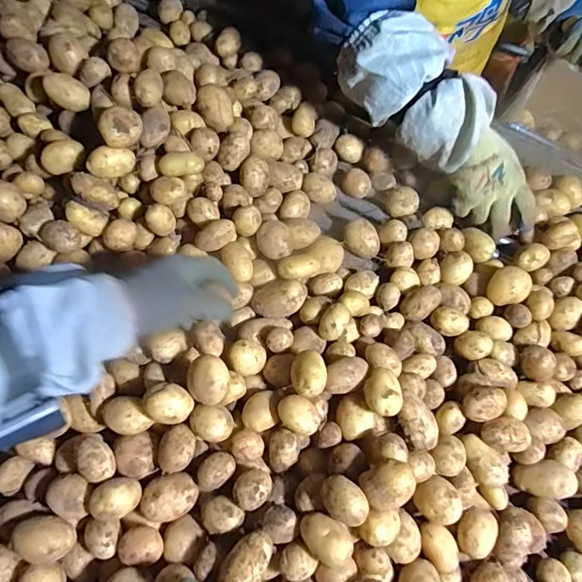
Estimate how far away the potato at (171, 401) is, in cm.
47.4
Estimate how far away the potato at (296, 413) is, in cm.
48.2
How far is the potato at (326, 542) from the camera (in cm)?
42.5
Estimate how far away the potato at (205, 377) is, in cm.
47.7
